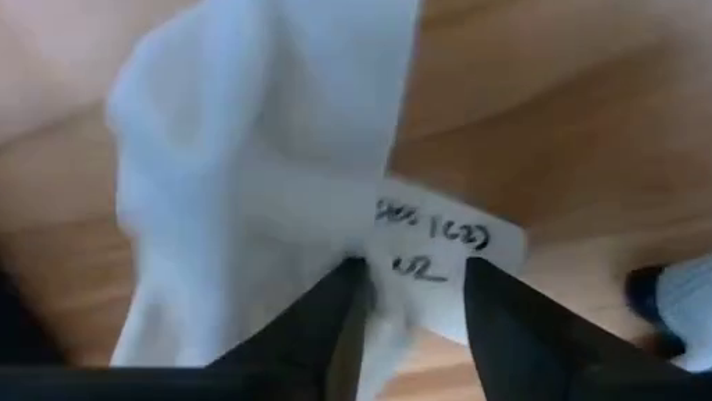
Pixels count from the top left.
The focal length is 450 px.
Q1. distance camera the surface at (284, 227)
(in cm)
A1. 10.4 cm.

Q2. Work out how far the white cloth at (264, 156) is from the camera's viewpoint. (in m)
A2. 0.099 m.

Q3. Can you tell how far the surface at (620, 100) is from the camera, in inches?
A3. 3.9 in.

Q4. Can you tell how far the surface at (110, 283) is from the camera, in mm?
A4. 151 mm.

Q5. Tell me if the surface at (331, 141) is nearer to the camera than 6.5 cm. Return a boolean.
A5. False

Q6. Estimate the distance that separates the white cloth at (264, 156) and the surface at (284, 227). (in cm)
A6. 1.7 cm.

